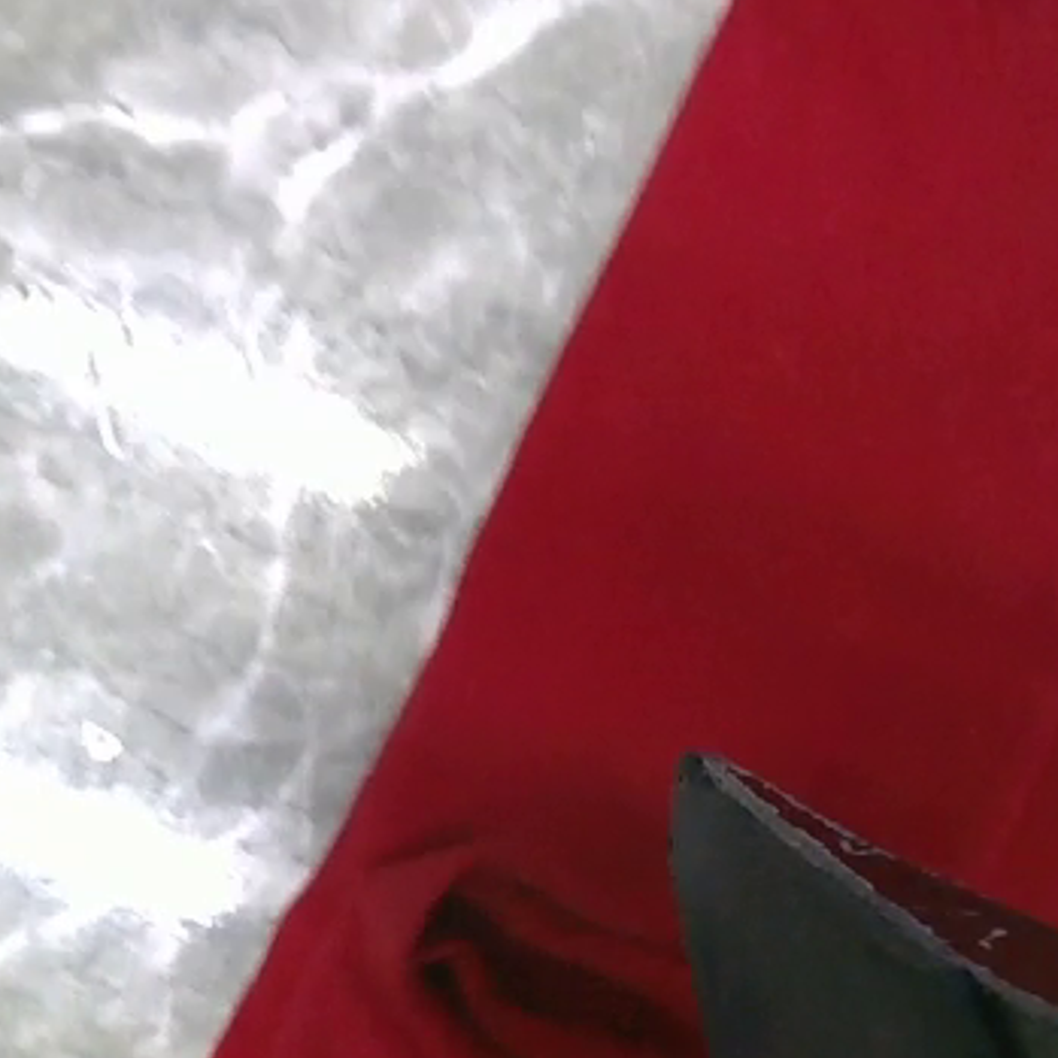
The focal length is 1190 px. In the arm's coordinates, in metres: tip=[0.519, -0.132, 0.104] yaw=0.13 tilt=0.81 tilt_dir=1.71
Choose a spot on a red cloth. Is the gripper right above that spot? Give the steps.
Red cloth: at (926, 501)
Spot straight below the gripper: (352, 687)
Offset right in the picture ≈ 0.108 m
Offset up in the picture ≈ 0.037 m
Picture right, in the arm's axes = (cos(yaw), sin(yaw)) = (cos(0.13), sin(0.13)) = (0.992, 0.130)
Picture up, in the arm's axes = (-sin(yaw), cos(yaw)) = (-0.130, 0.992)
Move = offset right × picture right + offset up × picture up = 0.108 × (0.992, 0.130) + 0.037 × (-0.130, 0.992) = (0.102, 0.051) m
Target = tip + move = (0.519, -0.132) + (0.102, 0.051) = (0.621, -0.081) m
Distance to move = √(0.102² + 0.051²) = 0.114 m
Lined up (within 0.02 m)? 0.114 ≥ 0.02, so no
